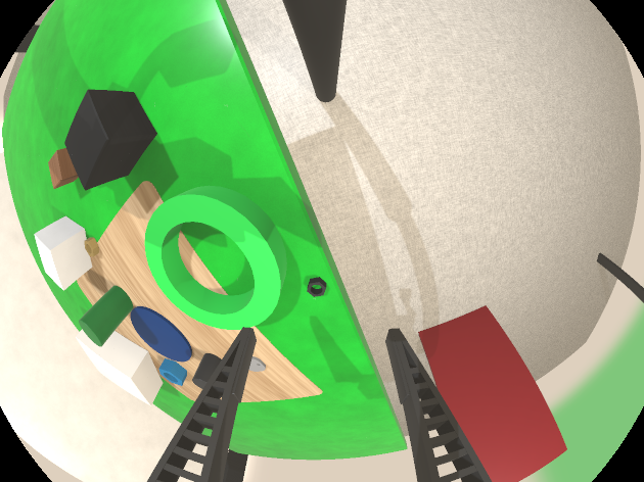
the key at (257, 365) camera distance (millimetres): 216
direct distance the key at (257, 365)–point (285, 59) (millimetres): 1118
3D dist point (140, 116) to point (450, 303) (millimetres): 1665
